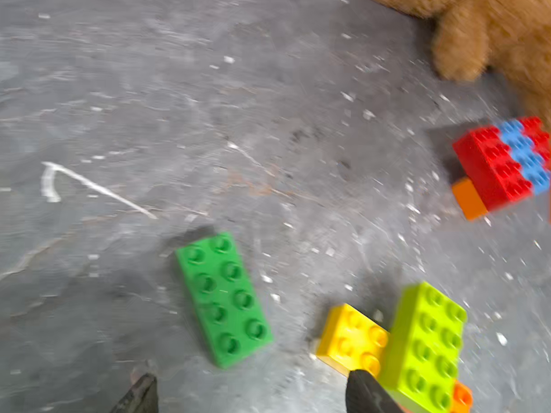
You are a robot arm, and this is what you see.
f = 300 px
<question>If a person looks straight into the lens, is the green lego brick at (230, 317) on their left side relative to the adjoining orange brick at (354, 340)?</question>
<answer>No</answer>
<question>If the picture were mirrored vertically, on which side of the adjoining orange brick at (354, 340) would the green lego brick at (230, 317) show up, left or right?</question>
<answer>Left</answer>
